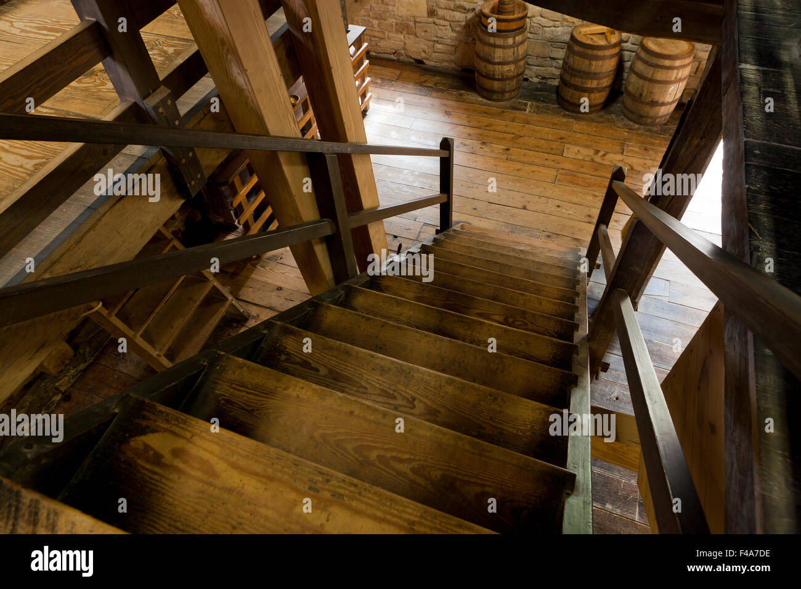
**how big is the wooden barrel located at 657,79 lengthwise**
around 0.71 meters

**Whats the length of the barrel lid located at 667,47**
around 0.41 meters

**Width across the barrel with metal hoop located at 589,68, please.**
around 0.44 meters

